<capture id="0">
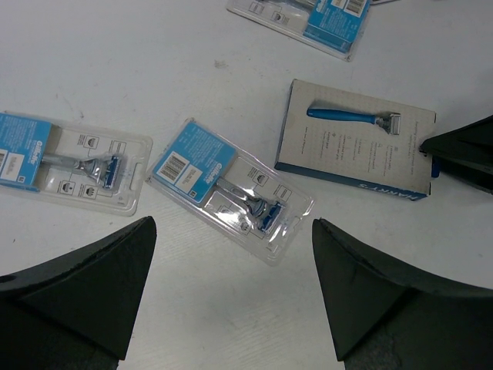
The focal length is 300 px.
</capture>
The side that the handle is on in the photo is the right.
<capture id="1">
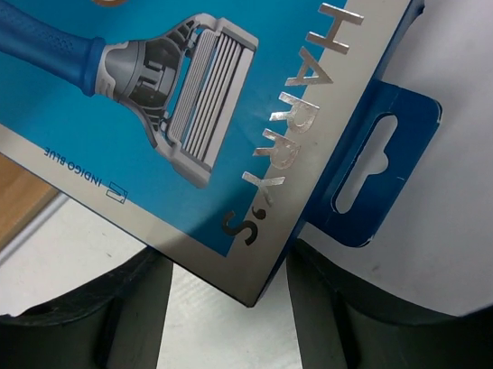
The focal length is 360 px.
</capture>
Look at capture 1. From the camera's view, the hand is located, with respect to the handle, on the right.
